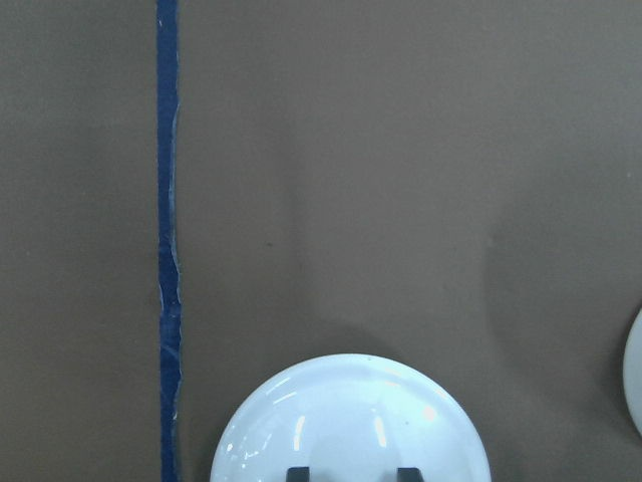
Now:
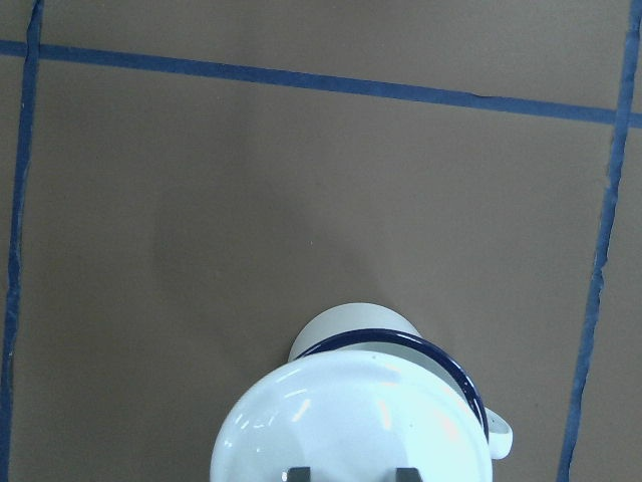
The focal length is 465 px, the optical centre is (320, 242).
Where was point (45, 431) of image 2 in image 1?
out of view
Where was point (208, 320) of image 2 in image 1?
[486, 318]
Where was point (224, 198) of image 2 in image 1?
[487, 121]
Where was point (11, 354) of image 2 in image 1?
[175, 417]
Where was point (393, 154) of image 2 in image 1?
out of view
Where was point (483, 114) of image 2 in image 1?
out of view
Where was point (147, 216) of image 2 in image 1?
[372, 165]
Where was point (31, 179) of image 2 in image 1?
[185, 132]
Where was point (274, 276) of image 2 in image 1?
[581, 233]
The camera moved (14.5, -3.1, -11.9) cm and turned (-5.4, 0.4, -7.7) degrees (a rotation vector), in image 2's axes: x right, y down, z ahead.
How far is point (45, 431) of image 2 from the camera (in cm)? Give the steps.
Match in image 1: out of view, so can't triangulate
Estimated depth ≈ 33.2 cm
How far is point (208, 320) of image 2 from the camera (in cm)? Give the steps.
Match in image 1: (486, 318)
Lens distortion: small
Without the rotation = (486, 318) rotated by (5.4, -0.4, 7.7) degrees = (472, 294)
Shift in x = 472 − 208 = 264 px
Pixels from centre = 472 − 320 = 152 px
Depth = (focal length × move right − pixels from centre × move ahead) / shift = (465 × 14.5 − 152 × (-11.9)) / 264 = (6742.5 − (-1808.8)) / 264 = 8551.3 / 264 = 32.4 cm
